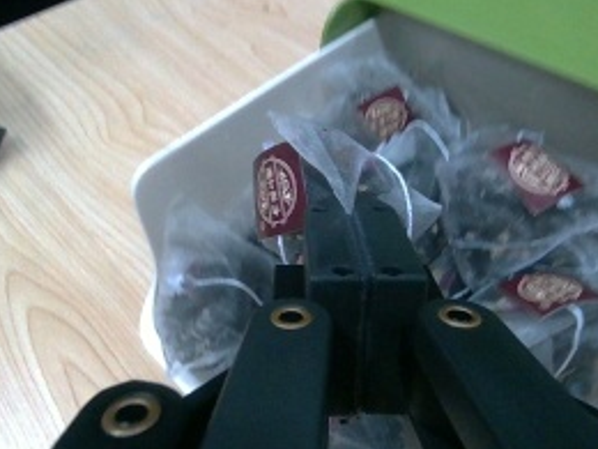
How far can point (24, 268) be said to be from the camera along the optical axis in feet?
0.86

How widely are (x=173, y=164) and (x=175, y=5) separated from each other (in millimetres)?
338

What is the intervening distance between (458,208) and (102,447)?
0.11 m

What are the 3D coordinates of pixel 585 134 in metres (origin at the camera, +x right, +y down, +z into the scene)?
(0.094, -0.029, 0.163)

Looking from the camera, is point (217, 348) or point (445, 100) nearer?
point (217, 348)

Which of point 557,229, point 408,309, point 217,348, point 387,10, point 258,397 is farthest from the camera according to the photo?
point 387,10

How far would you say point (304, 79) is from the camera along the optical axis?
175mm

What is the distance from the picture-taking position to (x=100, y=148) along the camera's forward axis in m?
0.32

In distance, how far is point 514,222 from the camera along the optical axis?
0.13 m

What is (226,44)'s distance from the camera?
0.39 metres

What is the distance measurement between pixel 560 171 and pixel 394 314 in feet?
0.25

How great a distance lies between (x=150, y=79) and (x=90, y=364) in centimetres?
22.2

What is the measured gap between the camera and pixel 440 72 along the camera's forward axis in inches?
7.76

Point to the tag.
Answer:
[279, 192]

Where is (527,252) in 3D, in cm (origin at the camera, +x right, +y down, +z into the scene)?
(6.3, 0.8, 13.8)

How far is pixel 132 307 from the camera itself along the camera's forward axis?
24.5cm

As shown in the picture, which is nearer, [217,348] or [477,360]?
[477,360]

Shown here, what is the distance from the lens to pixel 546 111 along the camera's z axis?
0.17 metres
